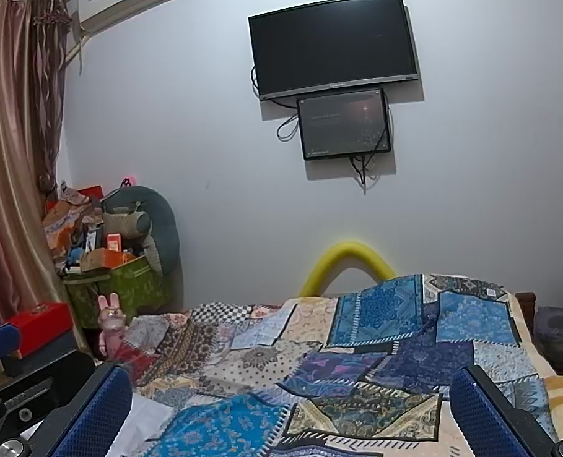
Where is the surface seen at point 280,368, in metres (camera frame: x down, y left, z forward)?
(0.312, 0.004, 0.814)

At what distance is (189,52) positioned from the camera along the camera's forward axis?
6.072 feet

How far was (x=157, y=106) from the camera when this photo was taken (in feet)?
6.42

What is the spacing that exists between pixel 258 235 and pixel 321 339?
101.2 cm

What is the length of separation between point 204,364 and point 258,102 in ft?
4.08

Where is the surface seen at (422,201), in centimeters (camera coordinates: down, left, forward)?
(-13.2, -63.9, 166.7)

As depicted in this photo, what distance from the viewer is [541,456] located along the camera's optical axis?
0.200 feet

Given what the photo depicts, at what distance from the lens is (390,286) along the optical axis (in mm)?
1017

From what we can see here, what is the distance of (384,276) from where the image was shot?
1749 millimetres

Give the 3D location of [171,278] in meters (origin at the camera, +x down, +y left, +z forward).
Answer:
(0.276, 0.624, 2.093)

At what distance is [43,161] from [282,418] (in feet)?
7.02

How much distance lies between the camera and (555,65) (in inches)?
53.02

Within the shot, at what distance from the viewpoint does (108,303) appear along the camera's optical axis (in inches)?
48.55

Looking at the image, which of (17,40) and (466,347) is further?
(17,40)

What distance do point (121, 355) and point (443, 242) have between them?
143.4 centimetres

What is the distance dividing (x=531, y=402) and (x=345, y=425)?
28.5cm

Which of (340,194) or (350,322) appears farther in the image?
(340,194)

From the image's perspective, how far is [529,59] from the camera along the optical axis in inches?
54.52

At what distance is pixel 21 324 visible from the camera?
988 millimetres

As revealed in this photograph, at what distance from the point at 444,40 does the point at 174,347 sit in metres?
1.70

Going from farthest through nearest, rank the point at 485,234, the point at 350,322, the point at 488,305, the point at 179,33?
1. the point at 179,33
2. the point at 485,234
3. the point at 350,322
4. the point at 488,305

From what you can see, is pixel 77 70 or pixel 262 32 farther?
pixel 77 70

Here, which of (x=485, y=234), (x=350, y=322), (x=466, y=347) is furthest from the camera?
(x=485, y=234)
